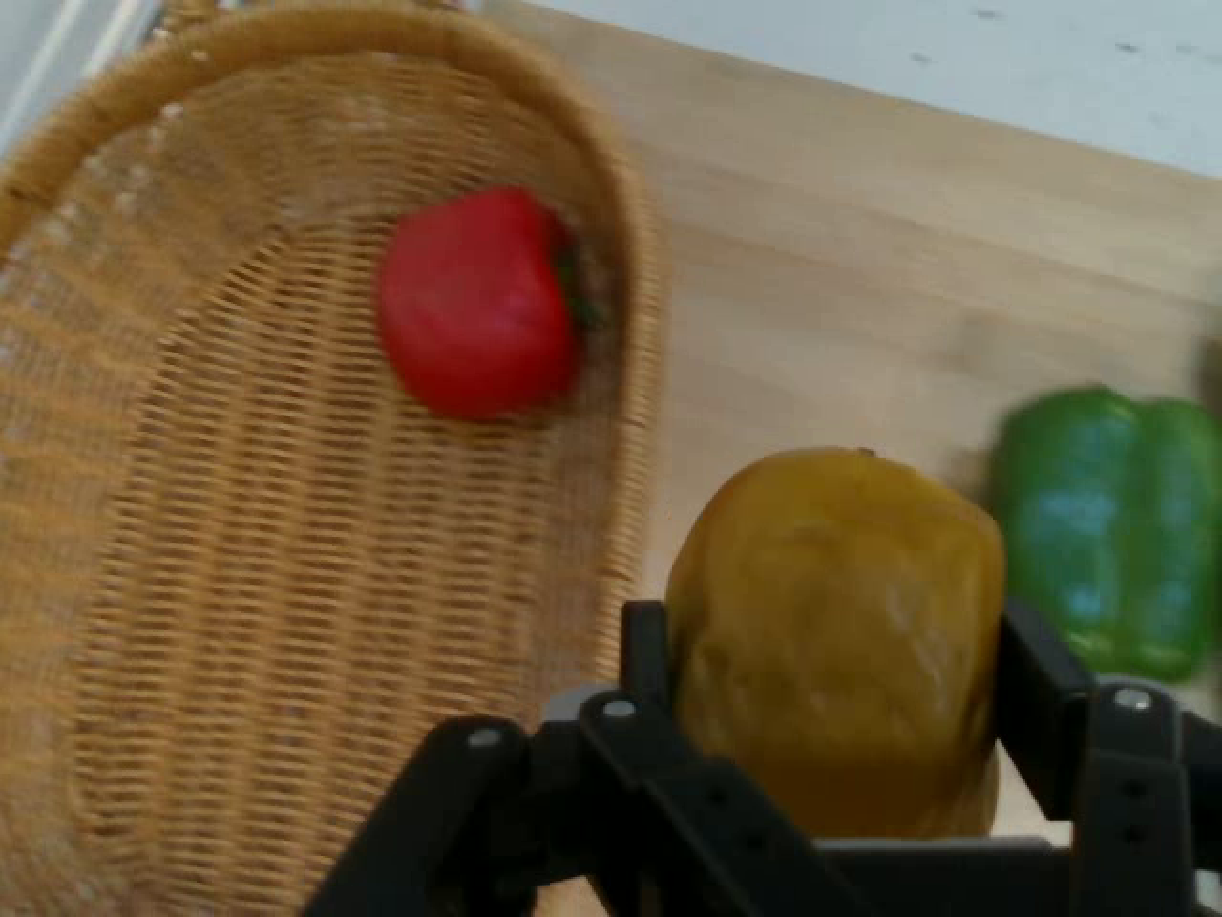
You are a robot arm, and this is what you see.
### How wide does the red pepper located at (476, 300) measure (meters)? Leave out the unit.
0.071

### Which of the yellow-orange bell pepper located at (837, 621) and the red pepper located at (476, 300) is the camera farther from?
red pepper

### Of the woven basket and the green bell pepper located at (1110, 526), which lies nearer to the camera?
green bell pepper

